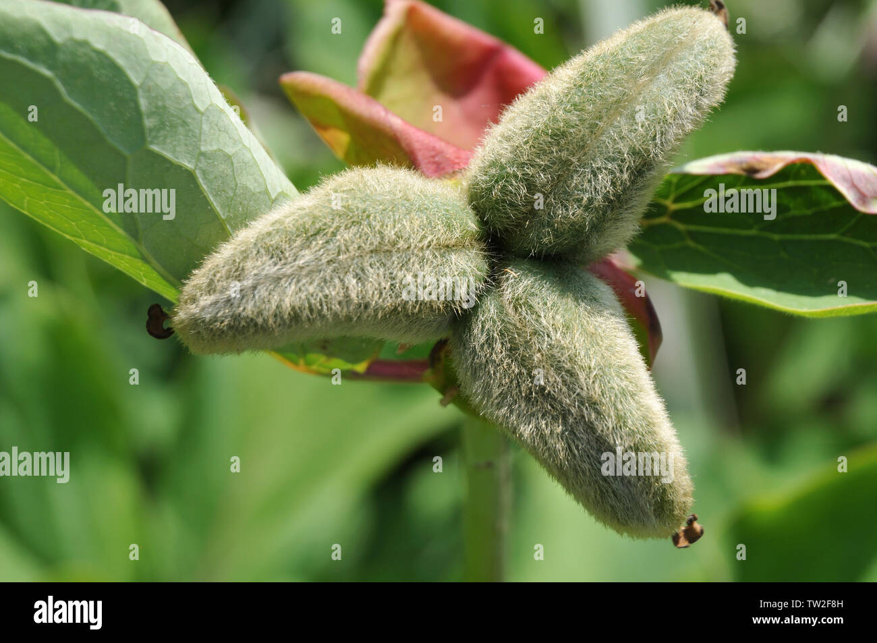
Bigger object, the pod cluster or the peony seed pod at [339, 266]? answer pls The pod cluster.
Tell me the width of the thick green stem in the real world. 0.6cm.
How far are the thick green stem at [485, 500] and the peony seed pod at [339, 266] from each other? 5.7cm.
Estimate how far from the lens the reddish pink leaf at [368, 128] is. 14.0cm.
